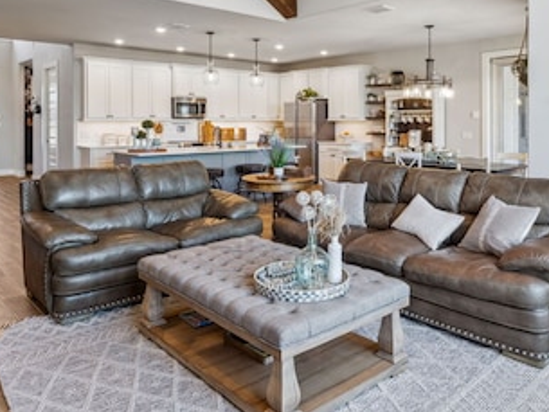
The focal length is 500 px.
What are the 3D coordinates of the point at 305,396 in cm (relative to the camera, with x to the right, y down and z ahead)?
(15, 88, 252)

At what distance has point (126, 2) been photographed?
17.6ft

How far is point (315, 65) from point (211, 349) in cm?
866

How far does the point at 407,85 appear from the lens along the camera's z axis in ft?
28.2

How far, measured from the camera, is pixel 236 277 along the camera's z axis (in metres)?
2.87

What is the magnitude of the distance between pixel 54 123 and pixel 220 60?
3435 mm

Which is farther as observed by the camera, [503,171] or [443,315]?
[503,171]

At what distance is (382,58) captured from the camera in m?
9.14

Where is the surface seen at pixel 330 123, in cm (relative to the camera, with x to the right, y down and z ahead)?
(113, -170, 985)

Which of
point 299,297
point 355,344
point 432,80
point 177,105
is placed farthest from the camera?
point 177,105

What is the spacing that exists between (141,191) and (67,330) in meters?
1.48

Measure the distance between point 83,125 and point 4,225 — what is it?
2670mm

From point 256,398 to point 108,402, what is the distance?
72 cm

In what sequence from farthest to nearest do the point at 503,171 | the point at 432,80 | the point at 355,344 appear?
the point at 432,80 > the point at 503,171 > the point at 355,344

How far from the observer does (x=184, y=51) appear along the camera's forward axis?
919cm

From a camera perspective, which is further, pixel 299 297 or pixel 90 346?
pixel 90 346

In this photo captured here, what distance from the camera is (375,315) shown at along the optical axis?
103 inches

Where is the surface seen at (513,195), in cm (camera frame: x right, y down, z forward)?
(173, -9, 357)

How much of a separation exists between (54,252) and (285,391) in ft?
6.50

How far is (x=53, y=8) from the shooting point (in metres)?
5.66

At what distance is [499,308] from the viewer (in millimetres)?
2942

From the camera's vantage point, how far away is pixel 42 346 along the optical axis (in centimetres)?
319

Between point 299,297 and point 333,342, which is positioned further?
point 333,342
